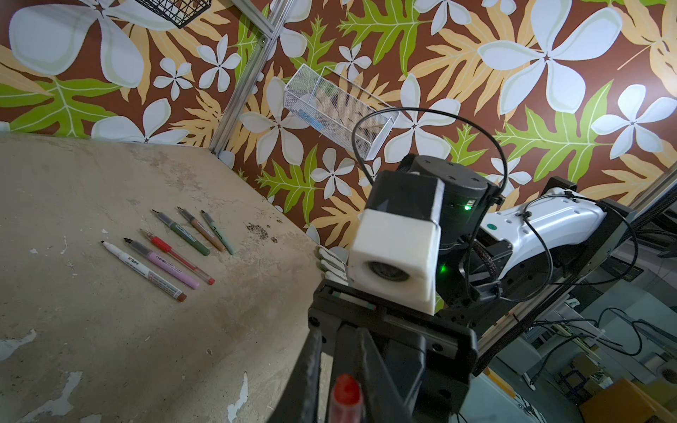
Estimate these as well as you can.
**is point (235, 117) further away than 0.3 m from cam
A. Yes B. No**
A

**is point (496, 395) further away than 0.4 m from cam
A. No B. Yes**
B

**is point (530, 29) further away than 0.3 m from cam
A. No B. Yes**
B

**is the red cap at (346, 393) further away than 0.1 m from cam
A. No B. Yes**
A

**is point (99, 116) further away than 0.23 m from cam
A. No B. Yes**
B

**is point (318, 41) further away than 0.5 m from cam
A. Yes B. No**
A

